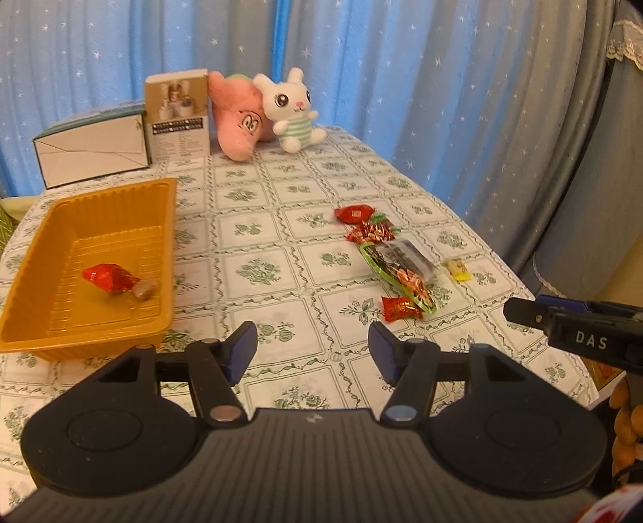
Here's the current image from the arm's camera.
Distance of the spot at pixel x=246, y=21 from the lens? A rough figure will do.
~0.58 m.
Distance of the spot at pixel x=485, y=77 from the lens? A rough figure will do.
~0.76 m.
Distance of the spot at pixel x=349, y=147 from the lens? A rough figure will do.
~0.69 m.
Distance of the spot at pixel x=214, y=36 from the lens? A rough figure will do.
~0.64 m.
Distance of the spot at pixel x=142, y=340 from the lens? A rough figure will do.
~0.22 m.
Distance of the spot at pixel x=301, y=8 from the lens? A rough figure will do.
~0.58 m.
